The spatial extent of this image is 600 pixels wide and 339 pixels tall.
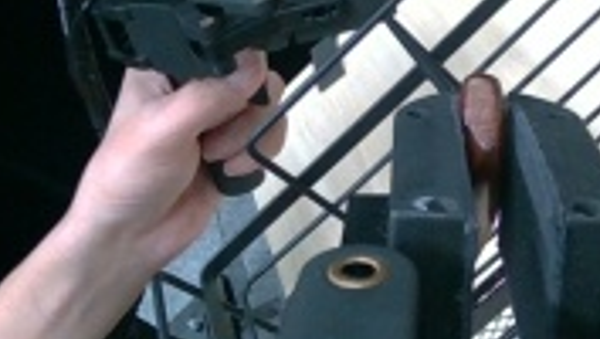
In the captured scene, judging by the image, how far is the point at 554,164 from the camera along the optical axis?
0.083 m

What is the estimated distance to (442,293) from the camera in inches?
3.07

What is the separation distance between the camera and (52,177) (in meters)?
1.235

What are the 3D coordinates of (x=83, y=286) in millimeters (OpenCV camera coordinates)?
(-96, 52, 359)

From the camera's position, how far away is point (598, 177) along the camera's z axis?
7.9cm

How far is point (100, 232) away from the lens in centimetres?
34.2

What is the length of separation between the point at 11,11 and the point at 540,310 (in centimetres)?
107.3

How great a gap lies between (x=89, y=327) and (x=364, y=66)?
0.214 meters

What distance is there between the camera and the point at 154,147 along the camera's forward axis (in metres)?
0.312

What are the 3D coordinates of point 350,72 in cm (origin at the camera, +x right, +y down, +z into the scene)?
(3.3, -6.2, 46.6)

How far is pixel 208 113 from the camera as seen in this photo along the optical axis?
0.991 ft

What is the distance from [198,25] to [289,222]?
0.638ft

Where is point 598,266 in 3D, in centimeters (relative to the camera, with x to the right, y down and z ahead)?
(3.0, 1.0, 7.3)

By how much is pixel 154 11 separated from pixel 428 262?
0.221 m

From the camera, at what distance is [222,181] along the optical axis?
356 millimetres

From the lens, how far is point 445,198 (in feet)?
0.261
